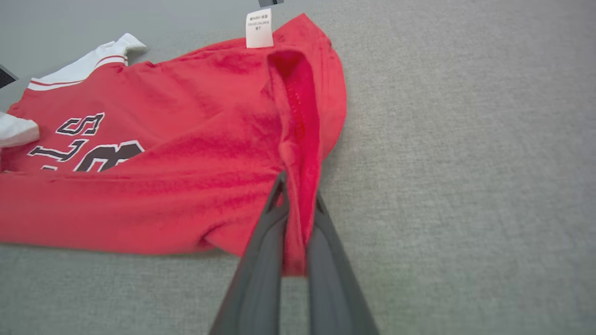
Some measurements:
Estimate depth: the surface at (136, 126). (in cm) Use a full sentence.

From where the picture was taken, the surface at (136, 126) is about 18.0 cm away.

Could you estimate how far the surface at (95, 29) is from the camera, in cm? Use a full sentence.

The surface at (95, 29) appears at a camera distance of 63.1 cm.

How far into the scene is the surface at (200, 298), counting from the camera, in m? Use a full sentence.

Along the camera's viewing axis, the surface at (200, 298) is 0.119 m out.

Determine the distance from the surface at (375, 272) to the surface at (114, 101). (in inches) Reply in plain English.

Straight-line distance, the surface at (375, 272) to the surface at (114, 101): 10.1 in.

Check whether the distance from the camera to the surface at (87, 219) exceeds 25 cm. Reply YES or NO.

NO

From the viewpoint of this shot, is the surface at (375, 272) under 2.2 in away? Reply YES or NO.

NO

